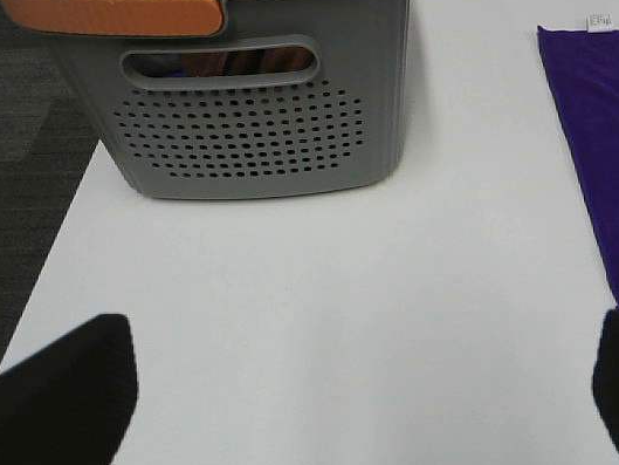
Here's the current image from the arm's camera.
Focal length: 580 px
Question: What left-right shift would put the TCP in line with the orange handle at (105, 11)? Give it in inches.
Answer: Left by 5.3 in.

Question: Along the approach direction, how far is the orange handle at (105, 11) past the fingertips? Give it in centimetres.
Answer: Roughly 22.6 cm.

